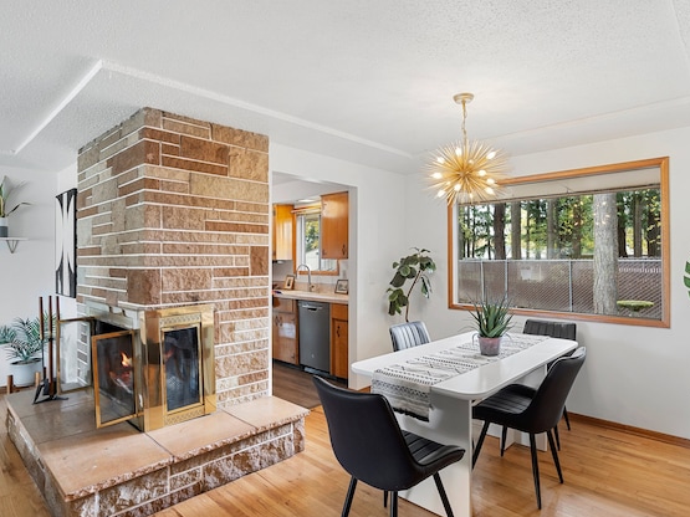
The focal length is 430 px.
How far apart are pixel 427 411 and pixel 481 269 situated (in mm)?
2483

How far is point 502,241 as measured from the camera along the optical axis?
4115mm

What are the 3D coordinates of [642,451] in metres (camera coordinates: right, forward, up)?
(2.09, 2.90, -1.36)

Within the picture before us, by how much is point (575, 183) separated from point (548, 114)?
97cm

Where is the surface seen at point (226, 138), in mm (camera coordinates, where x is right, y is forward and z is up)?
(-839, 3102, 853)

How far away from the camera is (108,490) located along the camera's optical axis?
2156mm

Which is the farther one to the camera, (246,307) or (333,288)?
(333,288)

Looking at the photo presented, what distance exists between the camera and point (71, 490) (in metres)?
2.03

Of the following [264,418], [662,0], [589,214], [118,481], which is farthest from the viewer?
[589,214]

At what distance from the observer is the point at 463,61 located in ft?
7.02

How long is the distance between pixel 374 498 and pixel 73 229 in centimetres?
336

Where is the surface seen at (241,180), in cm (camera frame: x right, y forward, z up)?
(-76, 319, 57)

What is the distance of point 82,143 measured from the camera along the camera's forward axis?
349 centimetres

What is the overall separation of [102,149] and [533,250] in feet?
12.0

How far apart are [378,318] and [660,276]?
2493mm

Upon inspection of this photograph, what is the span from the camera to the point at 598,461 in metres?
2.77

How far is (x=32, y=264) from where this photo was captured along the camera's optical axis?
4.63 meters

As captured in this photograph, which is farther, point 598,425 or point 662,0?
point 598,425

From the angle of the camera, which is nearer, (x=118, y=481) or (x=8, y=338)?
(x=118, y=481)

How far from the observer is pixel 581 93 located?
2534mm

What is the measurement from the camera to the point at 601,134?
10.7ft

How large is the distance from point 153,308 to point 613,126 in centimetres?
339

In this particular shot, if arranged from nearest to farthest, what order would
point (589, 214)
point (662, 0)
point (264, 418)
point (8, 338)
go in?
point (662, 0), point (264, 418), point (589, 214), point (8, 338)
